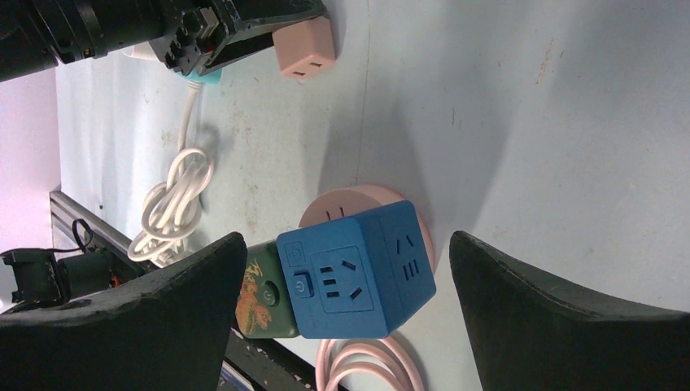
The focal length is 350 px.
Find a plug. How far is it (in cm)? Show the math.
Pixel: (303, 41)
Edge pixels: (277, 57), (332, 41)
Size in the image = sqrt((332 - 277)^2 + (57 - 41)^2) = 57 px
Real size: about 4.2 cm
Depth = focal length * real size / size in the image = 350 * 4.2 / 57 = 25.8 cm
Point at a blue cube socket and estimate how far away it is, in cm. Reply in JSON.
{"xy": [358, 273], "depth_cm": 16.4}
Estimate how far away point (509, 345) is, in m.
0.091
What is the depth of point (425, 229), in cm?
23.4
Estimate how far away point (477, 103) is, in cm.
20.7
